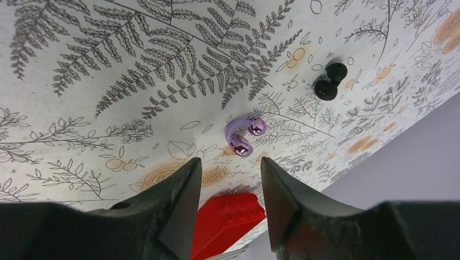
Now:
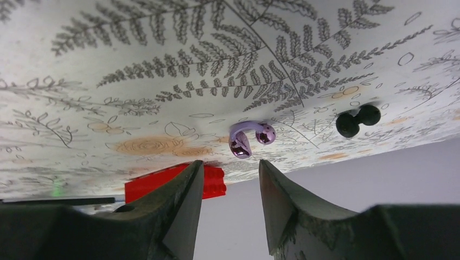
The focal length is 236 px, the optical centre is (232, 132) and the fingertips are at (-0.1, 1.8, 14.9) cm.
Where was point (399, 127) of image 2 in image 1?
[394, 81]
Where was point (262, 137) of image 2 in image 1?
[254, 129]
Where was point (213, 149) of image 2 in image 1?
[228, 168]
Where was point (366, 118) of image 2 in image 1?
[335, 74]
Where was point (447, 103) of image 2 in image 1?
[412, 36]
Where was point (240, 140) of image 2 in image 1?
[237, 140]
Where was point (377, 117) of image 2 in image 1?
[343, 69]
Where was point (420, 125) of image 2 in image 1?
[414, 72]
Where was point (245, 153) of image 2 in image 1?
[246, 150]
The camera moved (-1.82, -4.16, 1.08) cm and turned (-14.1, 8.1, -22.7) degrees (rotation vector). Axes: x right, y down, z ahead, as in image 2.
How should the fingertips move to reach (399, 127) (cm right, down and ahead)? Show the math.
Match in image 1: (394, 81)
Lens distortion: small
Corrected for the turn = (394, 81) rotated by (14.1, -8.1, 22.7) degrees = (374, 85)
Disparity in y = 85 - 127 = -42 px
Pixels from centre = 85 - 132 = -47 px
Depth = (focal length × move down - pixels from centre × move ahead) / disparity = (236 × (-4.16) - (-47) × 1.08) / (-42) = (-981.76 - (-50.76)) / (-42) = -931 / (-42) = 22.2 cm
Right of the camera ≈ 16.0 cm
Down from the camera ≈ -0.5 cm
Offset = (right, down, depth) - fingertips = (16.0, -0.5, 22.2) - (-0.1, 1.8, 14.9) = (16.1, -2.3, 7.3) cm
Between the fingers? no
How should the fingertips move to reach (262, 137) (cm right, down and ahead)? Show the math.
Match in image 1: (254, 129)
Lens distortion: small
Corrected for the turn = (254, 129) rotated by (14.1, -8.1, 22.7) degrees = (233, 74)
Disparity in y = 74 - 137 = -63 px
Pixels from centre = 74 - 132 = -58 px
Depth = (focal length × move down - pixels from centre × move ahead) / disparity = (236 × (-4.16) - (-58) × 1.08) / (-63) = (-981.76 - (-62.64)) / (-63) = -919.12 / (-63) = 14.6 cm
Right of the camera = (x - centre x) × depth / focal length = (262 - 232) × 14.6 / 236 = 1.9 cm
Down from the camera = (y - centre y) × depth / focal length = (137 - 132) × 14.6 / 236 = 0.3 cm
Offset = (right, down, depth) - fingertips = (1.9, 0.3, 14.6) - (-0.1, 1.8, 14.9) = (2.0, -1.5, -0.3) cm
Between the fingers? maybe
